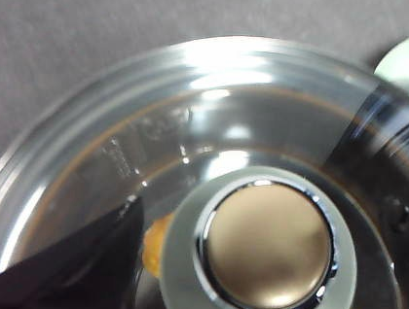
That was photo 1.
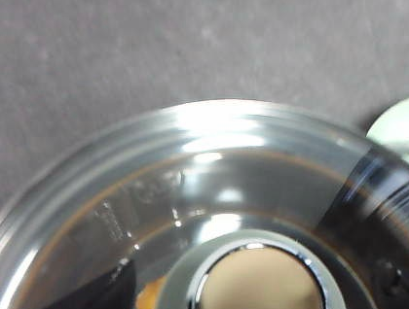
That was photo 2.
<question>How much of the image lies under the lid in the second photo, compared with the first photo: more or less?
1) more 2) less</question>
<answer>2) less</answer>
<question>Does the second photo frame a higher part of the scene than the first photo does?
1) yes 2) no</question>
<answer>1) yes</answer>
